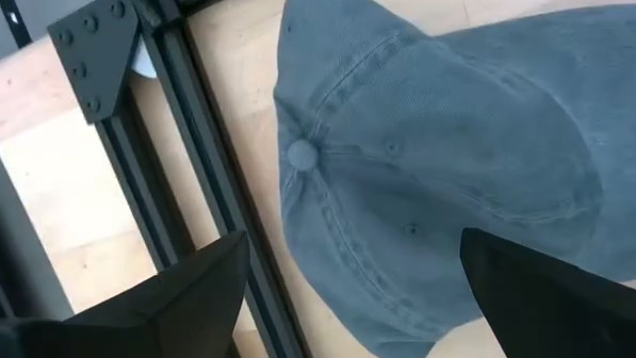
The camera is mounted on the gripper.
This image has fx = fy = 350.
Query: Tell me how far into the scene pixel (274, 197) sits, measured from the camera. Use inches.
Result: About 8.3 inches.
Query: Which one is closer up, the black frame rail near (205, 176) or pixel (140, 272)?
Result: The black frame rail near (205, 176).
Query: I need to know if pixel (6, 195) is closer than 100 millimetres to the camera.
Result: Nope.
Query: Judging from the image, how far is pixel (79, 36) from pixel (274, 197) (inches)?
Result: About 5.4 inches.
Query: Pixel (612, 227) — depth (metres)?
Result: About 0.131 metres.
